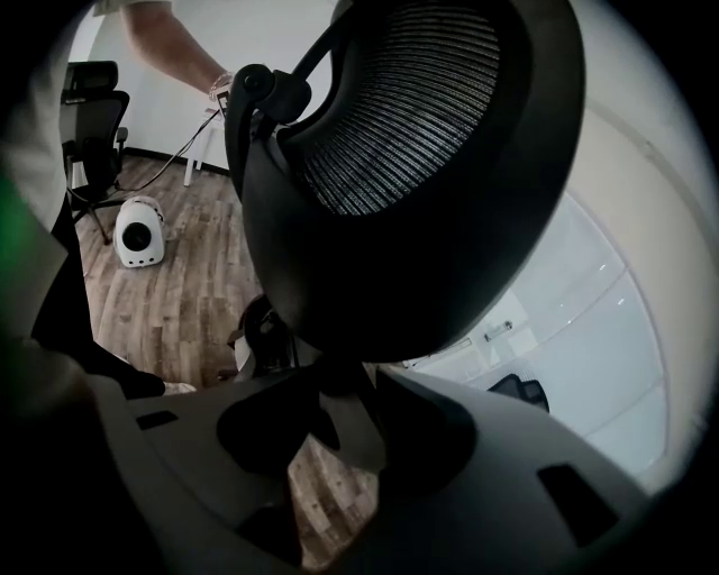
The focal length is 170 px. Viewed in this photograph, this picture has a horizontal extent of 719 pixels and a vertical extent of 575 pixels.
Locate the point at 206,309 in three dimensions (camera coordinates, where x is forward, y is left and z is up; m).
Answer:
(0.882, 0.968, -0.152)

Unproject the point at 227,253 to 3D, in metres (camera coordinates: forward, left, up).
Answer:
(1.229, 1.091, 0.278)

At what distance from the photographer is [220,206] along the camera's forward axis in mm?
1453

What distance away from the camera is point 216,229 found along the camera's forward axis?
49.73 inches

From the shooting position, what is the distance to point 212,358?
2.491 ft

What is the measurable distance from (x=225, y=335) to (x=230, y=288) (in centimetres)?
37.2

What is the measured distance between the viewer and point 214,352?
0.79 metres

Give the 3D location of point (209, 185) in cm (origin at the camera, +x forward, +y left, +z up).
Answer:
(149.2, 177.3, 121.2)

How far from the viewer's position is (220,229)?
1302 mm

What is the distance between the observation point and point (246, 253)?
4.507ft

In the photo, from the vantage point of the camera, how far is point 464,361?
1.36 metres

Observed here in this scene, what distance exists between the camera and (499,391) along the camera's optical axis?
3.052 ft

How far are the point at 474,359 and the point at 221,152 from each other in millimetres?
4071

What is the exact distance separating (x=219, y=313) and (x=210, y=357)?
29.6cm

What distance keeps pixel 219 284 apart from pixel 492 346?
90.81 inches

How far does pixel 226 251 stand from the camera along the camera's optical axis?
122.9cm
